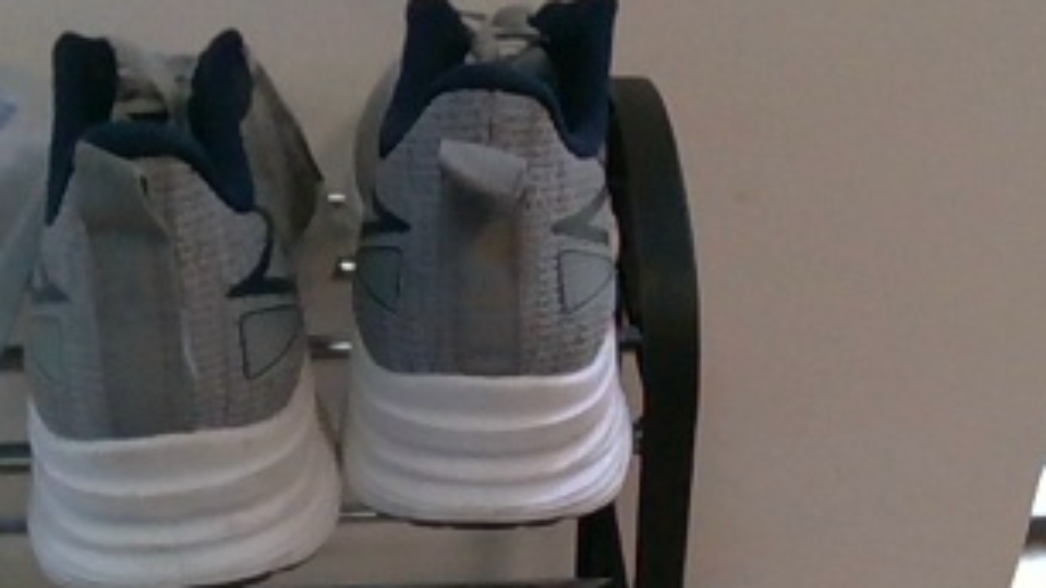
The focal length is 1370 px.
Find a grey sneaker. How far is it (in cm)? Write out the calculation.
Location: (176, 432)
Opposite edges: (173, 60), (184, 587)
Span in the image = sqrt((184 - 173)^2 + (587 - 60)^2) = 527 px
Actual span ≈ 14.1 cm
Distance = focal length * actual span / span in the image = 1370 * 14.1 / 527 = 36.7 cm
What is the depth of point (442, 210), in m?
0.331
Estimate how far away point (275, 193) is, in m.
0.367
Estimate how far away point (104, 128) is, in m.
0.326
